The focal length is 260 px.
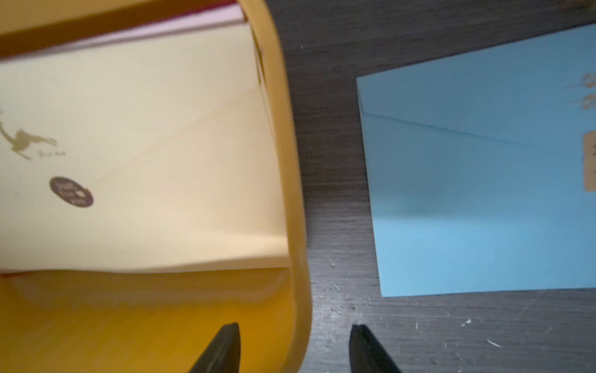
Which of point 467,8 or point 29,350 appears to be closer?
point 467,8

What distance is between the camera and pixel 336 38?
12.7 cm

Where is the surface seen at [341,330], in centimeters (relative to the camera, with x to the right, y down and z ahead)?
(2.6, 8.1, 15.1)

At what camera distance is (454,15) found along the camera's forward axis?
0.380 feet

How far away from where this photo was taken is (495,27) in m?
0.113

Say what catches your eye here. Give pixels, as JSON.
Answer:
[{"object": "shallow mustard-yellow plastic box", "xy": [291, 199]}]

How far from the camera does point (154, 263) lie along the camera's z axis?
143 mm

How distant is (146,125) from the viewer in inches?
4.30

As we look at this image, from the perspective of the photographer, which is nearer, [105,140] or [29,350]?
[105,140]

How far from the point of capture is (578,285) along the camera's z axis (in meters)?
0.122

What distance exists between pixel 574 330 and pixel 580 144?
8.7 cm

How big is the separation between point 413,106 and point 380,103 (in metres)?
0.016

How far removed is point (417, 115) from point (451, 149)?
2.3 cm

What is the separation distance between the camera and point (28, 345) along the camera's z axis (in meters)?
0.137

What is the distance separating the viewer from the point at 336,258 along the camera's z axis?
0.145 meters

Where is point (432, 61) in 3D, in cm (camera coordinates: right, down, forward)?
(6.3, -5.5, 12.0)

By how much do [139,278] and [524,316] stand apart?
211mm
